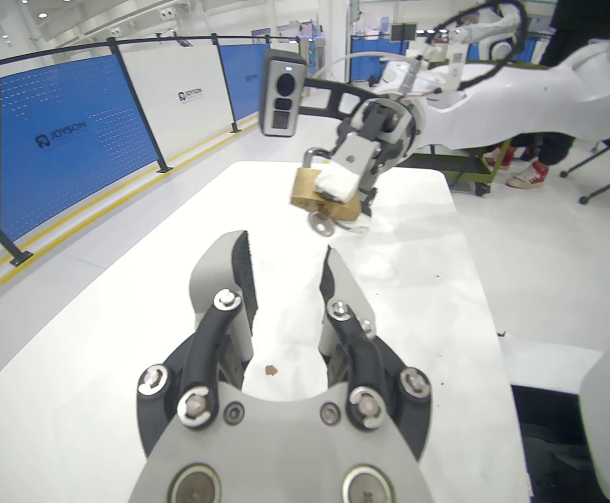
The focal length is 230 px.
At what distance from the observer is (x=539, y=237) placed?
4.110 ft

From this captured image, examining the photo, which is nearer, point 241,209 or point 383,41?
point 241,209

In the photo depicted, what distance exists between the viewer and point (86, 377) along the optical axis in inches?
9.94

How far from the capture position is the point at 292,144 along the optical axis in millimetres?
2810

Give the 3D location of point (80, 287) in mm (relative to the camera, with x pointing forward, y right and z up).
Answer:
(1266, -1212, -197)

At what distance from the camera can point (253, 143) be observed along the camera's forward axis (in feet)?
9.60

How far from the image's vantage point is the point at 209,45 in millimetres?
2568

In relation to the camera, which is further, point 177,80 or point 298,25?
point 298,25

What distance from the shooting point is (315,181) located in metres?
0.14

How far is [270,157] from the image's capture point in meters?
2.53

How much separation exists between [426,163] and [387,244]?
172.0 centimetres

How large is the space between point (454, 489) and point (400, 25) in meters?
5.25

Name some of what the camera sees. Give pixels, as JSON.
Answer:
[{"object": "thin ring", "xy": [323, 226]}, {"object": "steel shackle", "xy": [311, 157]}]

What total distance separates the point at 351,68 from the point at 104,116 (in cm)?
505.0

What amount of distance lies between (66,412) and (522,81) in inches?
25.64

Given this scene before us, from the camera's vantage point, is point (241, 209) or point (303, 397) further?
point (241, 209)

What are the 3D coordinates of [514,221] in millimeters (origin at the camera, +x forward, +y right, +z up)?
(1376, 1451, 209)

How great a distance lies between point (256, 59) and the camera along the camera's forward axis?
3.36 metres
